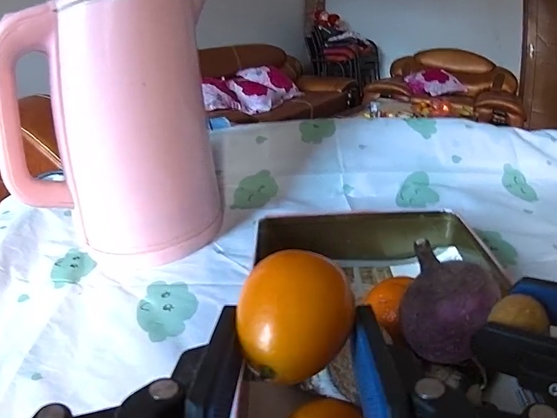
**Question:** In top-left-origin pixel coordinates, would checking whether the y of the round orange fruit at pixel column 295, row 313 exceeds the y of the tall pink kettle return true? Format: JSON
**Answer:** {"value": "yes"}

**Question:** If the length of the round orange fruit at pixel column 295, row 313 is found by multiplying the length of the tall pink kettle by some factor, would a factor bigger than 1 be wrong? Format: JSON
**Answer:** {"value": "yes"}

**Question:** A scan reads the image's pixels row by row starting from the top. Which does it reach first, the round orange fruit at pixel column 295, row 313 or the tall pink kettle? Format: JSON
**Answer:** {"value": "the tall pink kettle"}

**Question:** A snug case is made for the tall pink kettle and another for the round orange fruit at pixel column 295, row 313. Which case should the gripper reach for to store the round orange fruit at pixel column 295, row 313, the smaller box or the bigger box? Format: JSON
**Answer:** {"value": "the smaller box"}

**Question:** If an object at the centre and the tall pink kettle were listed from right to left, would the tall pink kettle be listed before or after the centre object? Format: JSON
**Answer:** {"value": "after"}

**Question:** If a photographer sorted just the round orange fruit at pixel column 295, row 313 and the tall pink kettle into near and far layers, would the round orange fruit at pixel column 295, row 313 go in the foreground or the background? Format: JSON
**Answer:** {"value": "the foreground"}

